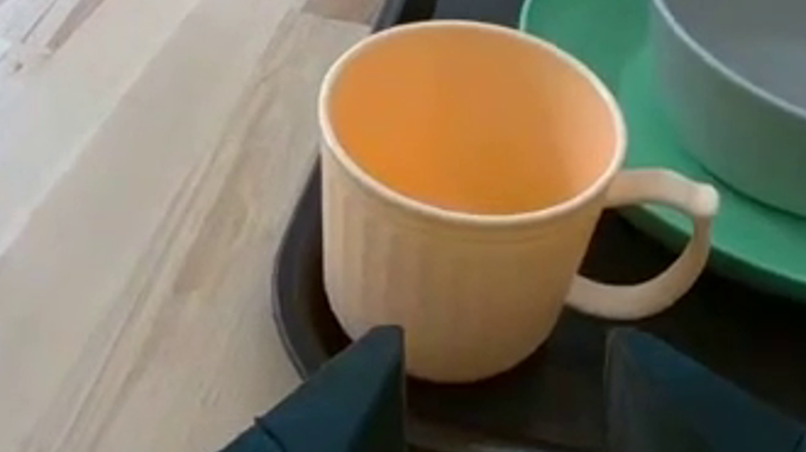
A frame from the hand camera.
Query: Could a parallel gripper set to 19 centimetres close around the cup at (475,177)?
Result: Yes
Query: What distance is the cup at (475,177) from the camera at?
Result: 28.0 centimetres
